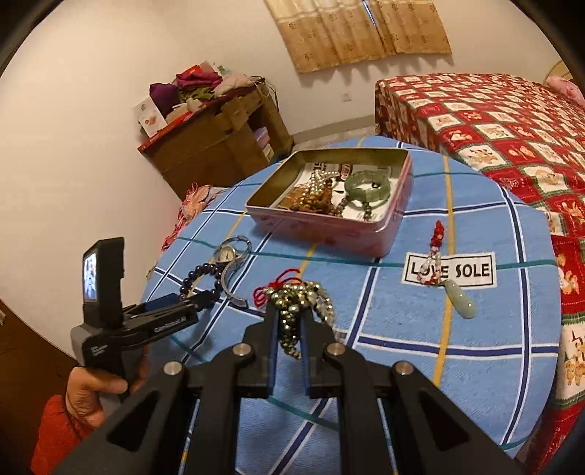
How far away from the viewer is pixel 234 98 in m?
1.087

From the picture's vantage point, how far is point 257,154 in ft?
4.461

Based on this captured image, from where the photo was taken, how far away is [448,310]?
149 mm

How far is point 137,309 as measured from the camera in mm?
232

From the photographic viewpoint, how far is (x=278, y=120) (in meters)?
1.844

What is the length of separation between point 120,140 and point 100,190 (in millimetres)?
359

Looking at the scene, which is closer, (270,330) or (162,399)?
(162,399)

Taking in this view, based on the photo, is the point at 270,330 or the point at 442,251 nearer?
the point at 270,330

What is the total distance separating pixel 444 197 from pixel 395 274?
0.411 ft

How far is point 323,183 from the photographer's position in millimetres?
314

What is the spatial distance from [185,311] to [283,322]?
12.9 centimetres

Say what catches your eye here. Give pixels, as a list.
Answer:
- bunched grey-green bead necklace (300, 300)
- red patterned cover (494, 121)
- green bracelet (368, 186)

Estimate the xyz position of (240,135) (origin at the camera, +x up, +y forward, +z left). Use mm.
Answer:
(665, 1175, 263)

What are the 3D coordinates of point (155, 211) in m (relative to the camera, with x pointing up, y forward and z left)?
(0.240, 1.244, 0.829)

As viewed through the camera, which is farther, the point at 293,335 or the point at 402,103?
the point at 402,103

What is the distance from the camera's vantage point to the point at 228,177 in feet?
4.128

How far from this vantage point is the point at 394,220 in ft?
0.693

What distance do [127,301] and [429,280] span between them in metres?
1.309
